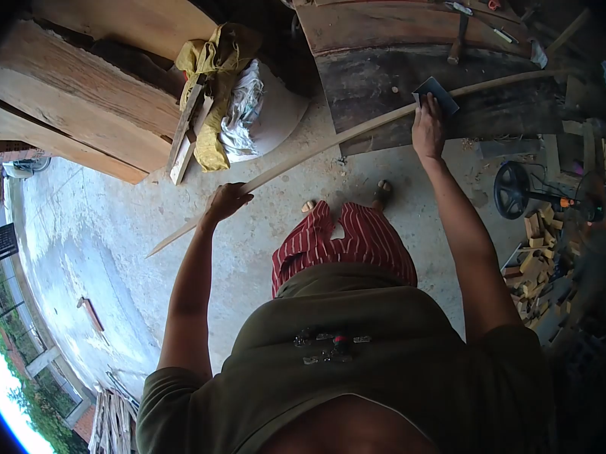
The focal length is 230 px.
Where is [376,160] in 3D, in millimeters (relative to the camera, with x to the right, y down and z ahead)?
(398, -360, 1178)

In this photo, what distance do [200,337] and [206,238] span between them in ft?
0.663

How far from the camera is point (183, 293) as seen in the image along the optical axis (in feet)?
1.117

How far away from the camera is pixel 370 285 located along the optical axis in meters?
0.328

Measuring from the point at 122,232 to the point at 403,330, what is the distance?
2031 mm

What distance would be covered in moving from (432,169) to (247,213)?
3.611 feet

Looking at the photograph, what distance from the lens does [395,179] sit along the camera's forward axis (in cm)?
118.7

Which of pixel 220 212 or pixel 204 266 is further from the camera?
pixel 220 212

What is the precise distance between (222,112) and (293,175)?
1.892 ft

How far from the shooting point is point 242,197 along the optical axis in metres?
0.532

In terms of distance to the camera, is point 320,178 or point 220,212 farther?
point 320,178

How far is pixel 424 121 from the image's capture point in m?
0.391

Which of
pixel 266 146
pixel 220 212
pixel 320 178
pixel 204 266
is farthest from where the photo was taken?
pixel 320 178

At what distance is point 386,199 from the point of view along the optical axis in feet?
3.950

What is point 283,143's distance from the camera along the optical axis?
1226 mm

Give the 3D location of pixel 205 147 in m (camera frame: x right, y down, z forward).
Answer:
(-0.393, -0.319, 0.843)

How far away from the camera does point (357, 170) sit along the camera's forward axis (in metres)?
1.214

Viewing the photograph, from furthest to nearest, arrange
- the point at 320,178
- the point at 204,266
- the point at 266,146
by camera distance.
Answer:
the point at 320,178
the point at 266,146
the point at 204,266

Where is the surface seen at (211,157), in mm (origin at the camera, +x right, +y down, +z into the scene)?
(-384, -290, 897)

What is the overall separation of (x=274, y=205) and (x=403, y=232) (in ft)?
2.478

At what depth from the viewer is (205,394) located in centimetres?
15.3

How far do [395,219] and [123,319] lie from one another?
2542 mm
